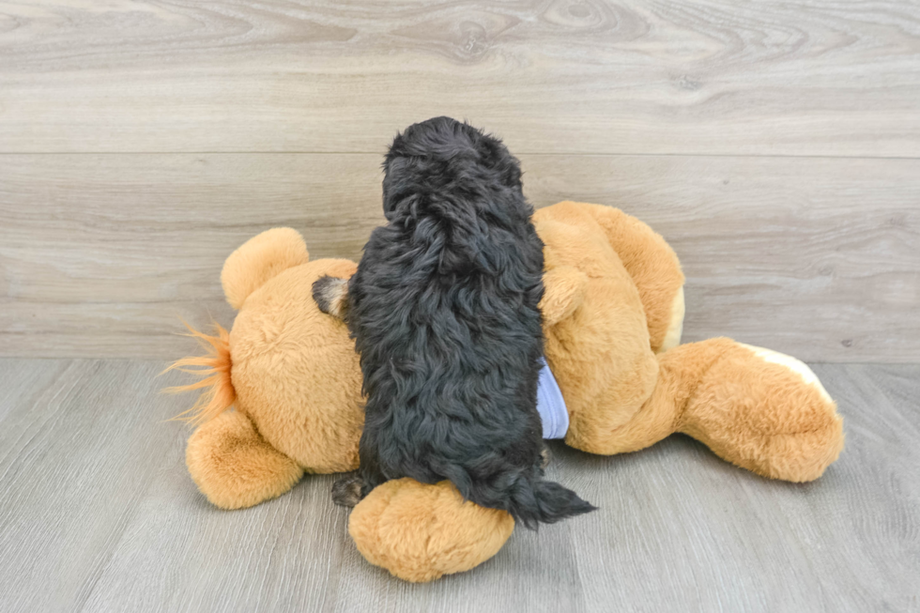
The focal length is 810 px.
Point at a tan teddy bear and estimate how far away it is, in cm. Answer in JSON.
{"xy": [581, 352], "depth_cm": 56.4}
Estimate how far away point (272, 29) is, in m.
0.65
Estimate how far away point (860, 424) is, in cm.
67.9
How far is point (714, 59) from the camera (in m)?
0.66
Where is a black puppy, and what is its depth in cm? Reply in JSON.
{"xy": [451, 326], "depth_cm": 50.2}
